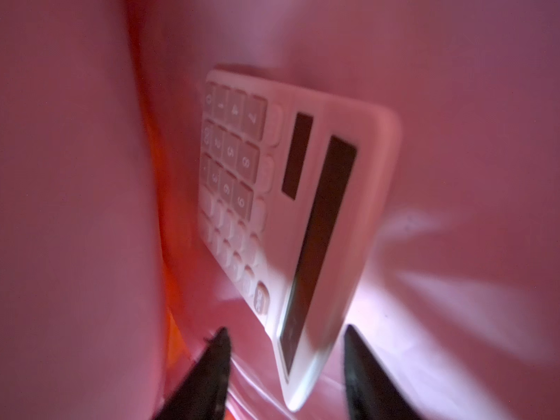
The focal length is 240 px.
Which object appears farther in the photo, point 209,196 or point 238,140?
point 209,196

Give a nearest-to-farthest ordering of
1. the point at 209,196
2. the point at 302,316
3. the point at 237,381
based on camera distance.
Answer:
the point at 302,316, the point at 209,196, the point at 237,381

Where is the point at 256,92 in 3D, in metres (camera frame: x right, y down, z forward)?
(-0.011, -0.051, 0.107)

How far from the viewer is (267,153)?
4.18 inches

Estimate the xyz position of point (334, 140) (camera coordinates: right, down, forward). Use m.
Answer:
(0.019, -0.022, 0.078)

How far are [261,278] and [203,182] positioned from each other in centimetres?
7.8

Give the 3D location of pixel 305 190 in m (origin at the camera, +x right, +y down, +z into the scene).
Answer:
(0.010, -0.007, 0.091)

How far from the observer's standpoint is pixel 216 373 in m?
0.074

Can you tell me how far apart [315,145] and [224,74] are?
0.077m

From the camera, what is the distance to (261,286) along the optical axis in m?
0.116

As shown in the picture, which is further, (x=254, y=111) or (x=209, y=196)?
(x=209, y=196)

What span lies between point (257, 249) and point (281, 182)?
0.036m

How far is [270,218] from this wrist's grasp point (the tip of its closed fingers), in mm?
46

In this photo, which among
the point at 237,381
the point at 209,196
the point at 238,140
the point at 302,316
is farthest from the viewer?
the point at 237,381

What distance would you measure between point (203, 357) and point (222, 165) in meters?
0.091

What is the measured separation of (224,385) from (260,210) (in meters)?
0.065

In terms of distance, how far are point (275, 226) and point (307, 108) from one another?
0.048 meters

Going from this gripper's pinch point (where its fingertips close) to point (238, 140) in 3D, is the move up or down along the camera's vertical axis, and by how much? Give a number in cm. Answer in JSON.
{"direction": "up", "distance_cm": 8.1}

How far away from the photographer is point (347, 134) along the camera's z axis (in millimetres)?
74

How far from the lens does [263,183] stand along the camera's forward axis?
0.363 feet

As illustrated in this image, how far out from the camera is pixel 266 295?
0.370ft

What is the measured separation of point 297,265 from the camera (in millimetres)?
96

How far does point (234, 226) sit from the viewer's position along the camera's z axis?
0.136m

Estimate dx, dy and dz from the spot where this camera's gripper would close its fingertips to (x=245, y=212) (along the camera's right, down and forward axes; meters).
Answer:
(-0.020, -0.046, 0.030)

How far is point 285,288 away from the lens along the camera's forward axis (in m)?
0.103

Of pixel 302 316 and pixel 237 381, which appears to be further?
pixel 237 381
